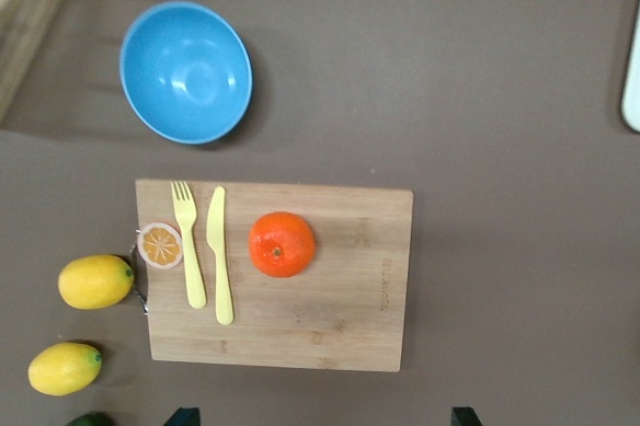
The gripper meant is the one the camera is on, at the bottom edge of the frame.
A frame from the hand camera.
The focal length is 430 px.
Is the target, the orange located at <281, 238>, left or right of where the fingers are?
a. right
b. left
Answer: b
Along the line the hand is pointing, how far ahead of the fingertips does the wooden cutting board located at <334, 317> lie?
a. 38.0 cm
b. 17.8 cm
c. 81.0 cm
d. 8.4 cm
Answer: a
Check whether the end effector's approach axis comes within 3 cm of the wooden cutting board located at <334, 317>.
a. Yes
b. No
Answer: b
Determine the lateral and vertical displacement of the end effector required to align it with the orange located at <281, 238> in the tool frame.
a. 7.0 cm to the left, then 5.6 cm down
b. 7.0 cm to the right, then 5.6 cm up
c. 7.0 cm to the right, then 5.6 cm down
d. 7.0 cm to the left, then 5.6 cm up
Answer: d
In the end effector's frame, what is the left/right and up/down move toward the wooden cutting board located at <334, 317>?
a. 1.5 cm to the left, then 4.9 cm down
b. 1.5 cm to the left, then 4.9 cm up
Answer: a
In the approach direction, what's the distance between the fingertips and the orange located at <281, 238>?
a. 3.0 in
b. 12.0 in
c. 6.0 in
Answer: b
